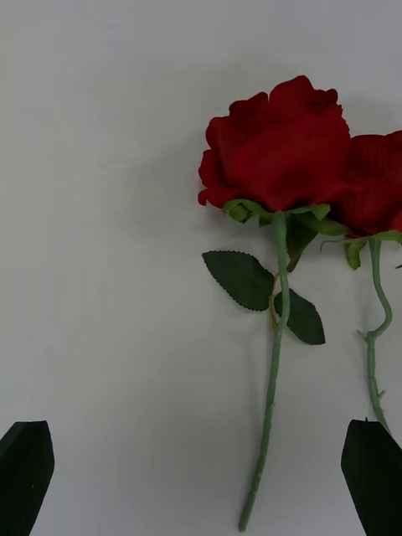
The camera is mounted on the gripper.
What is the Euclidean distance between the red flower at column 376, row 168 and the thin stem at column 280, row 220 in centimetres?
6.0 centimetres.
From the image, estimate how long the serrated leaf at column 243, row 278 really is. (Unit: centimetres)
5.1 centimetres.
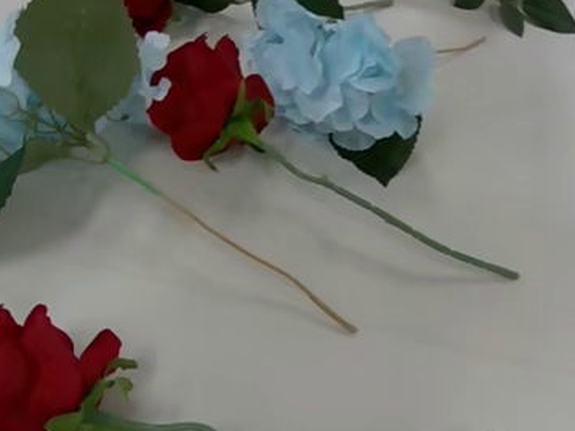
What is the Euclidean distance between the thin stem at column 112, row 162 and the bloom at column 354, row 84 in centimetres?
18.7 centimetres.
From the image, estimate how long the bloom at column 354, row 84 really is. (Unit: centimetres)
14.7 centimetres.
